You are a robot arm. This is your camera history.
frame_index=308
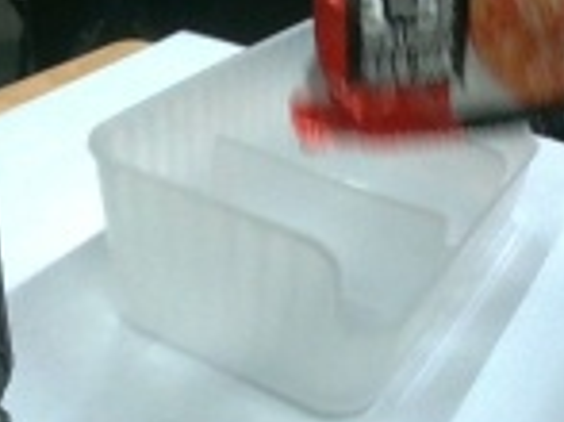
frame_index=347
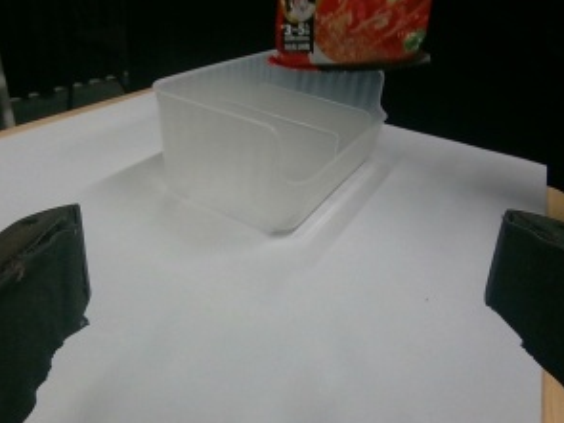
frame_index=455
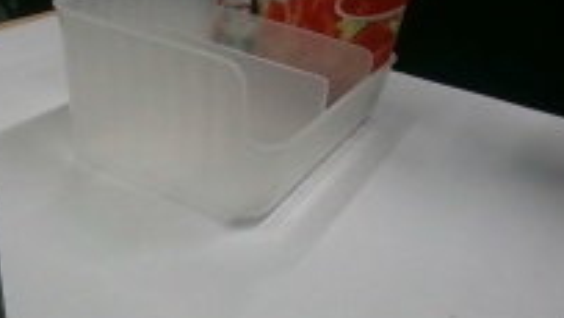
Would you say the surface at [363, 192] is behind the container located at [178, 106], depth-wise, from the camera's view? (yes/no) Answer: yes
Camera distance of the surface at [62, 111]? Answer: 406 millimetres
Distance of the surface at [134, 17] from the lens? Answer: 382 millimetres
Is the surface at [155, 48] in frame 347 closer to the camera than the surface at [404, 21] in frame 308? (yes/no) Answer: no
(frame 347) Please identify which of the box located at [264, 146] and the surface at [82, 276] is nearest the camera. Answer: the surface at [82, 276]
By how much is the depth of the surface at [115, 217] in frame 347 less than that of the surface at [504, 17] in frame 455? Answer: 289 millimetres
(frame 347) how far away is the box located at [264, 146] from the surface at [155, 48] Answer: 1470 millimetres
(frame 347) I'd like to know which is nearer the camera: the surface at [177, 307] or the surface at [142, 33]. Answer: the surface at [177, 307]
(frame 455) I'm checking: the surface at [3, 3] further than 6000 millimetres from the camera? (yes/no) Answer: no
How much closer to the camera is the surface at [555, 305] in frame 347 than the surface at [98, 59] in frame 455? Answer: 226 millimetres
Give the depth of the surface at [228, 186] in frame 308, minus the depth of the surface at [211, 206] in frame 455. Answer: 102 millimetres
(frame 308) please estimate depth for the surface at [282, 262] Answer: 306 millimetres
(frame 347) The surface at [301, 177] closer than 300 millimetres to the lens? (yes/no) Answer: no
